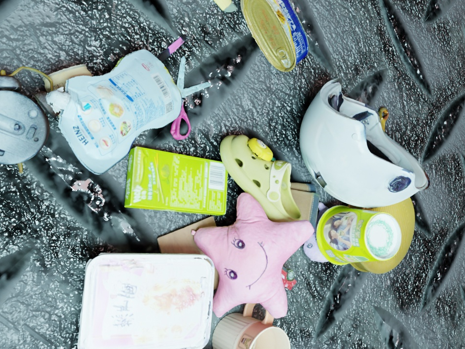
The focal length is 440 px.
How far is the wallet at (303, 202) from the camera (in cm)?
80.3
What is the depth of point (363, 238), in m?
0.728
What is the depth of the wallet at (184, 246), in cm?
69.4
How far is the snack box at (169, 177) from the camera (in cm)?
66.9
